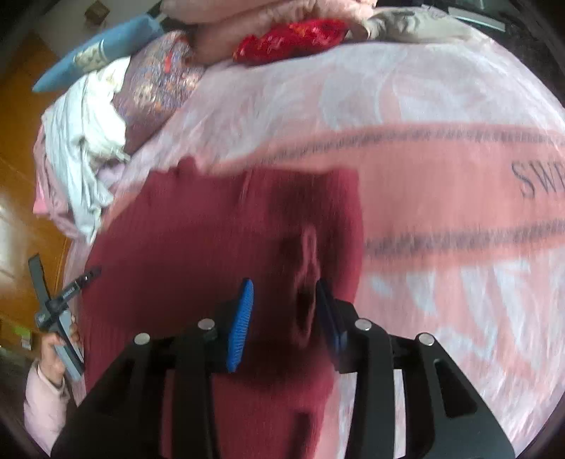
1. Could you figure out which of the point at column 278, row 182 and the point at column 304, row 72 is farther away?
The point at column 304, row 72
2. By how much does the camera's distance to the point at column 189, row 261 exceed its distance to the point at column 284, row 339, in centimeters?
6.0 centimetres
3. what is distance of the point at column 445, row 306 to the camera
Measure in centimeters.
10.7 centimetres
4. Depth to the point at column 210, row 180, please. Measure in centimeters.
23.8 centimetres
